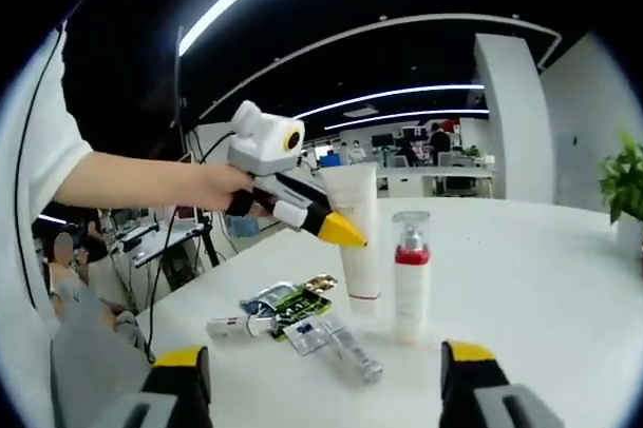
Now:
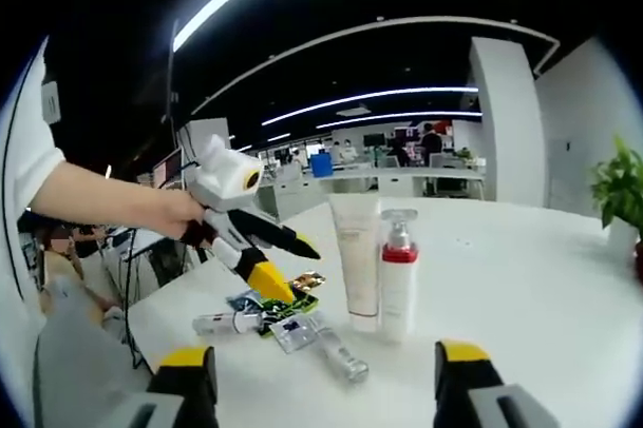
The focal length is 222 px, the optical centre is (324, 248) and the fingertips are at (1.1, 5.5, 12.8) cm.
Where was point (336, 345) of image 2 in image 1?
[350, 346]
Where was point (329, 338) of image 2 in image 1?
[344, 340]
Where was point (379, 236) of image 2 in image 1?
[392, 238]
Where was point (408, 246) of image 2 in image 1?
[420, 248]
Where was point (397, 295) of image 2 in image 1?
[410, 297]
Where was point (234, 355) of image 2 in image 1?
[248, 358]
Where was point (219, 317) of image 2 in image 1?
[233, 321]
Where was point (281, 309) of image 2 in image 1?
[294, 312]
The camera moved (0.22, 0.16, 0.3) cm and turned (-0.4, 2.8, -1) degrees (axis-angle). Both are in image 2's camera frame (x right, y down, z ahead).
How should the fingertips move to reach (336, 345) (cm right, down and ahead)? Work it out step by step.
Match in image 1: (350, 346)
Lens distortion: small
With the camera's turn undone = (350, 346) rotated by (0.4, -2.8, 1) degrees = (337, 344)
Shift in x = 337 − 336 = 1 px, too small to triangulate
Estimated depth ≈ 23.7 cm
Right of the camera ≈ 1.4 cm
Down from the camera ≈ 11.1 cm
From the fingertips = (right, down, depth) − fingertips = (1.4, 11.1, 23.7) − (1.1, 5.5, 12.8) = (0.3, 5.6, 10.9) cm
Between the fingers? no
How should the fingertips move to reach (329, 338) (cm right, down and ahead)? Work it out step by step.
Match in image 1: (344, 340)
Lens distortion: small
With the camera's turn undone = (344, 340) rotated by (0.4, -2.8, 1) degrees = (331, 338)
Shift in x = 331 − 329 = 2 px, too small to triangulate
Estimated depth ≈ 24.9 cm
Right of the camera ≈ 0.7 cm
Down from the camera ≈ 10.8 cm
From the fingertips = (right, down, depth) − fingertips = (0.7, 10.8, 24.9) − (1.1, 5.5, 12.8) = (-0.4, 5.3, 12.1) cm
Between the fingers? no
